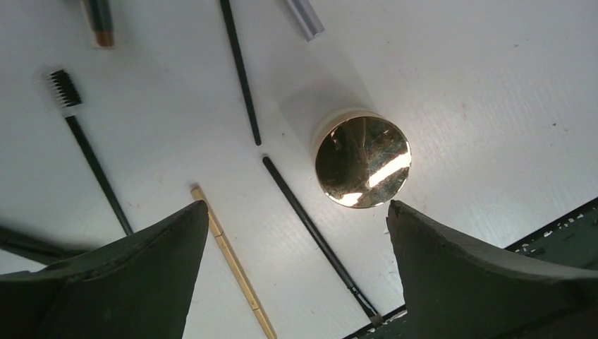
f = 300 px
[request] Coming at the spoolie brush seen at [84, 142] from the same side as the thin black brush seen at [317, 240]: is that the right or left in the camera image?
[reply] right
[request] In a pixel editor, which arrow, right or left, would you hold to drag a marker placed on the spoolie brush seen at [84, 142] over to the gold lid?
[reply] right
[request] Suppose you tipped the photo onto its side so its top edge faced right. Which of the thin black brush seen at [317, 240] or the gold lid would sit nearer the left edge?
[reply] the thin black brush
